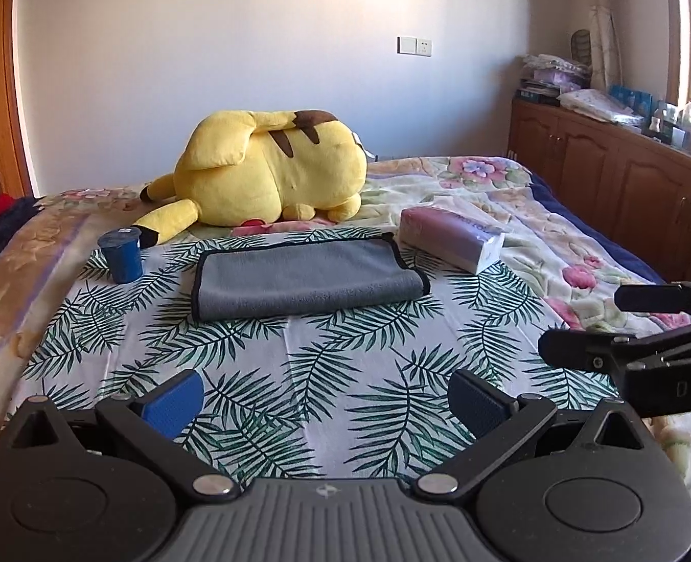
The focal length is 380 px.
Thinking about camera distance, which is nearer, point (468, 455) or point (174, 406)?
point (468, 455)

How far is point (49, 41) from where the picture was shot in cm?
108.7

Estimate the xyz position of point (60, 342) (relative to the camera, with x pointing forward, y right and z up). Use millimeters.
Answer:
(372, -354, -76)

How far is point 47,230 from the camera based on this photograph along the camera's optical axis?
0.616 metres

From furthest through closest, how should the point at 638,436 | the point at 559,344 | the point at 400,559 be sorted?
the point at 559,344, the point at 638,436, the point at 400,559

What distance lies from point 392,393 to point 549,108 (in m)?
1.742

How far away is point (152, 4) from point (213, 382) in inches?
66.97

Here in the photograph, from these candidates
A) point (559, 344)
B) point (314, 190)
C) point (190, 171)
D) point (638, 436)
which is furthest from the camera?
point (314, 190)

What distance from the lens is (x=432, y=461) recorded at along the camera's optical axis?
280 mm

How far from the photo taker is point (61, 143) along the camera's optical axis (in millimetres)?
1375

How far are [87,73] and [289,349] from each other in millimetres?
1731

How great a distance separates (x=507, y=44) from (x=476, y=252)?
171.7 centimetres

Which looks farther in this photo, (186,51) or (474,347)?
(186,51)

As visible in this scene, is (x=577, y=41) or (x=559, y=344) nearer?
(x=559, y=344)

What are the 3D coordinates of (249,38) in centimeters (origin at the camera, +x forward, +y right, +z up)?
(138.0, -40.6, 106.1)

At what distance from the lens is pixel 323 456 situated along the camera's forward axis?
287 mm

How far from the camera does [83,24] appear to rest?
3.638 feet

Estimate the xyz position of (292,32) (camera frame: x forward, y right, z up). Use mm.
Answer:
(1408, -223, 1093)

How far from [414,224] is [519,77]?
1.686 meters

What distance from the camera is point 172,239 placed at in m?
0.643

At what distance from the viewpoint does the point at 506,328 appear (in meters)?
0.447

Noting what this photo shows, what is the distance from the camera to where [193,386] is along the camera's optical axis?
128mm

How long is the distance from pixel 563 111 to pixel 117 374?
1.850 metres
